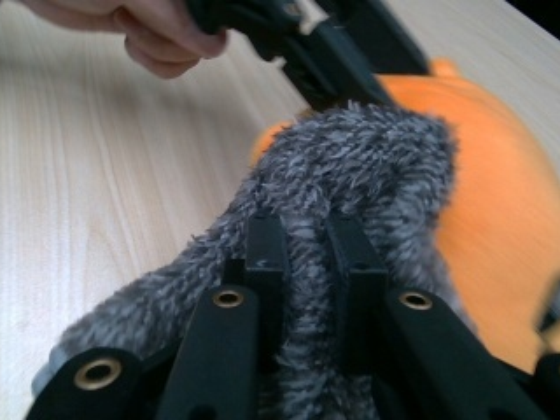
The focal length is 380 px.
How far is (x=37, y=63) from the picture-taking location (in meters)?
0.248

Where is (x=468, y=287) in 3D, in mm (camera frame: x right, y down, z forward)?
(48, 20, 100)

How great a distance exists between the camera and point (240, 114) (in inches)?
10.30

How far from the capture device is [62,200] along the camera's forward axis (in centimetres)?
19.1

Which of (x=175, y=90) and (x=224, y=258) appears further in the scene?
(x=175, y=90)

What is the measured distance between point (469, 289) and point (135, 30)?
17.6cm

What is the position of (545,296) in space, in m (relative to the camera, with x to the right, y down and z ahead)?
(0.068, 0.022, 0.101)

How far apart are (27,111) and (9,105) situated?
0.037 ft

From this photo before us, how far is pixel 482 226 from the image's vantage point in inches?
3.96

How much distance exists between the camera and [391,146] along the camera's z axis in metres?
0.087

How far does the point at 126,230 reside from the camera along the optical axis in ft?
0.621

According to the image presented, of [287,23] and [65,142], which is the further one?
[65,142]

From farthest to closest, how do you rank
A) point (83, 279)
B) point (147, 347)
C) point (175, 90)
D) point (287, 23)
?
point (175, 90), point (83, 279), point (287, 23), point (147, 347)

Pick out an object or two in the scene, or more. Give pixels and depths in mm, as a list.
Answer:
- toy [501, 217]: 102 mm
- grey cloth [354, 165]: 84 mm

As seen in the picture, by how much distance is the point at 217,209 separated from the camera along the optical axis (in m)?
0.210

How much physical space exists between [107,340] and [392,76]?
13.5 centimetres

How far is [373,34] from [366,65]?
0.047 metres

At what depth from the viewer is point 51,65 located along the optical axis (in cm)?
25.0
